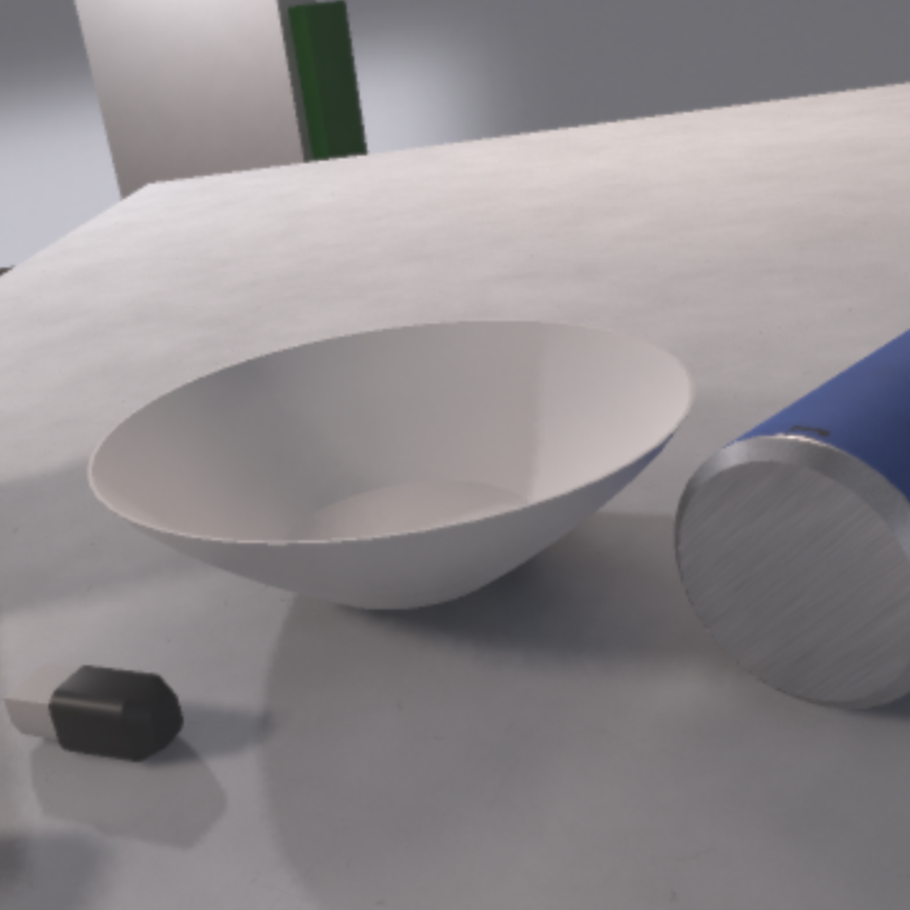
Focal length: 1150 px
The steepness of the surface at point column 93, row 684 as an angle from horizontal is 2°.
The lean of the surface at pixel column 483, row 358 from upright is 43°.
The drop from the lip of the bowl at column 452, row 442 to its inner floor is 4.3 cm.
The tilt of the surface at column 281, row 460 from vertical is 50°.
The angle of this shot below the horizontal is 22°.
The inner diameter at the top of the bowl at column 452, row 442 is 17.6 cm.
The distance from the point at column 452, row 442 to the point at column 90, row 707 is 17.0 cm.
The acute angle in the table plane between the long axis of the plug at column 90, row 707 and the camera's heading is 66°.
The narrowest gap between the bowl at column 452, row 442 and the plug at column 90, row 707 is 3.1 cm.
